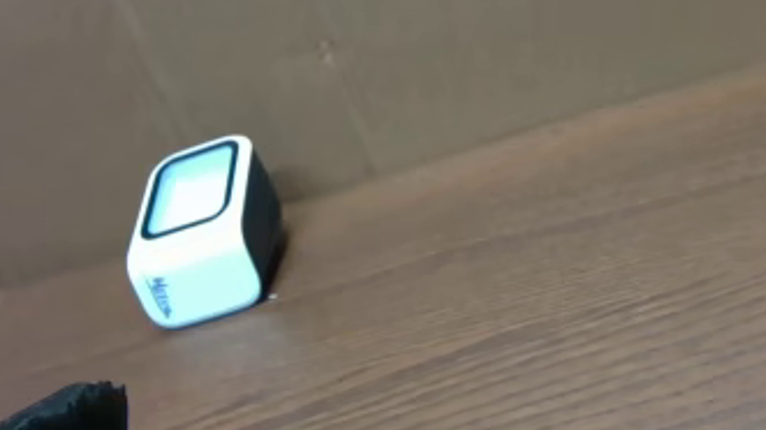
Does the small white box surpass 51 mm in width? Answer: yes
